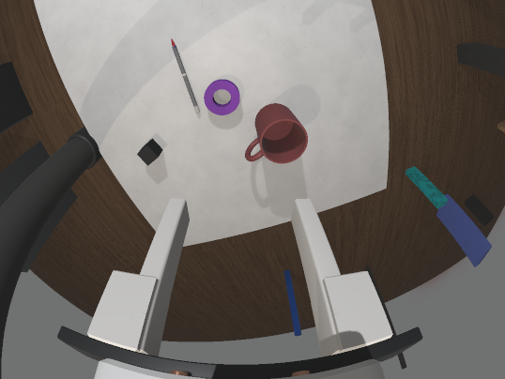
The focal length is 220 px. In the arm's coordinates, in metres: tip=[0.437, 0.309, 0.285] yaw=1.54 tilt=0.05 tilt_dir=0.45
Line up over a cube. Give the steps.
Cube: at (150, 152)
Spot straight below the gripper: (236, 99)
Offset right in the image ≈ -0.166 m
Offset up in the image ≈ -0.093 m
Image right, in the arm's axes = (cos(yaw), sin(yaw)) = (cos(1.54), sin(1.54)) = (0.031, 1.000)
Image up, in the arm's axes = (-sin(yaw), cos(yaw)) = (-1.000, 0.031)
Move = offset right × image right + offset up × image up = -0.166 × (0.031, 1.000) + (-0.093) × (-1.000, 0.031) = (0.088, -0.169) m
New position = tip + move = (0.437, 0.309) + (0.088, -0.169) = (0.525, 0.140) m
Distance to move = √(0.088² + (-0.169)²) = 0.191 m
Lined up before the move (within 0.02 m)? 0.191 ≥ 0.02, so no
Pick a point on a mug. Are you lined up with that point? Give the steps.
Mug: at (279, 136)
Spot straight below the gripper: (236, 99)
Offset right in the image ≈ 0.082 m
Offset up in the image ≈ -0.077 m
Image right, in the arm's axes = (cos(yaw), sin(yaw)) = (cos(1.54), sin(1.54)) = (0.031, 1.000)
Image up, in the arm's axes = (-sin(yaw), cos(yaw)) = (-1.000, 0.031)
Move = offset right × image right + offset up × image up = 0.082 × (0.031, 1.000) + (-0.077) × (-1.000, 0.031) = (0.080, 0.080) m
New position = tip + move = (0.437, 0.309) + (0.080, 0.080) = (0.517, 0.389) m
Distance to move = √(0.080² + 0.080²) = 0.113 m
Lined up (within 0.02 m)? 0.113 ≥ 0.02, so no
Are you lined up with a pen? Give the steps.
Pen: at (185, 76)
Spot straight below the gripper: (236, 99)
Offset right in the image ≈ -0.088 m
Offset up in the image ≈ 0.041 m
Image right, in the arm's axes = (cos(yaw), sin(yaw)) = (cos(1.54), sin(1.54)) = (0.031, 1.000)
Image up, in the arm's axes = (-sin(yaw), cos(yaw)) = (-1.000, 0.031)
Move = offset right × image right + offset up × image up = -0.088 × (0.031, 1.000) + 0.041 × (-1.000, 0.031) = (-0.044, -0.087) m
New position = tip + move = (0.437, 0.309) + (-0.044, -0.087) = (0.393, 0.222) m
Distance to move = √((-0.044)² + (-0.087)²) = 0.097 m
Lined up (within 0.02 m)? 0.097 ≥ 0.02, so no
